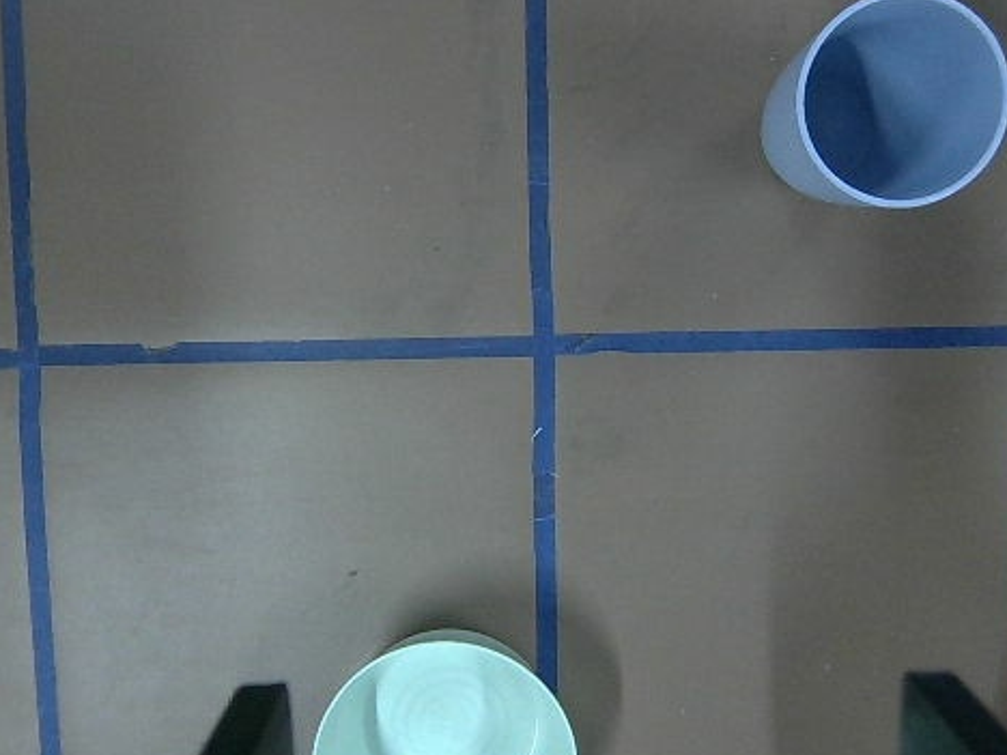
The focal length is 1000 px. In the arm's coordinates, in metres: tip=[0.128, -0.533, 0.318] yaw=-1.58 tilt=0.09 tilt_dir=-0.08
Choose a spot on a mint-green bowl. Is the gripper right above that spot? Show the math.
Mint-green bowl: at (446, 749)
Going straight down, the gripper lands at: (540, 444)
Gap right in the image ~ -0.050 m
Gap up in the image ~ -0.149 m
Image right, in the arm's axes = (cos(yaw), sin(yaw)) = (cos(-1.58), sin(-1.58)) = (-0.009, -1.000)
Image up, in the arm's axes = (-sin(yaw), cos(yaw)) = (1.000, -0.009)
Move = gap right * image right + gap up * image up = -0.050 * (-0.009, -1.000) + (-0.149) * (1.000, -0.009) = (-0.149, 0.051) m
New position = tip + move = (0.128, -0.533) + (-0.149, 0.051) = (-0.021, -0.482) m
Distance to move = sqrt((-0.149)**2 + 0.051**2) = 0.157 m
Lined up (within 0.02 m)? 0.157 >= 0.02, so no
